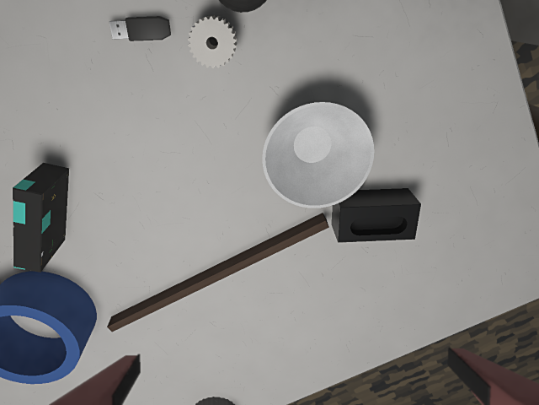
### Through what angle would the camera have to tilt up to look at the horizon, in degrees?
63

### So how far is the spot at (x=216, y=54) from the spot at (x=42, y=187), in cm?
16

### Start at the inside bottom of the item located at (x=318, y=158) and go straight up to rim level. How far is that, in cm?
3

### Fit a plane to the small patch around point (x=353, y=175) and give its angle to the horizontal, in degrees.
52

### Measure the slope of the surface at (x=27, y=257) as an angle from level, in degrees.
0

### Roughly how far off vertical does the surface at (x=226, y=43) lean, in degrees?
90

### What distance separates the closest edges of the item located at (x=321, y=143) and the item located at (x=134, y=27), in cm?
10

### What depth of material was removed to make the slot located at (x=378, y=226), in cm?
1

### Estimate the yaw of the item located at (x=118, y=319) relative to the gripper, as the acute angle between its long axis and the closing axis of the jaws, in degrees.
29

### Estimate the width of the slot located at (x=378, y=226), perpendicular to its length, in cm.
2

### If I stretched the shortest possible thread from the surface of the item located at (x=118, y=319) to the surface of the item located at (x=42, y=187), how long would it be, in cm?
10

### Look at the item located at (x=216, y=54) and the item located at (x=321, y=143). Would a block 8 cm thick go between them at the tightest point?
no

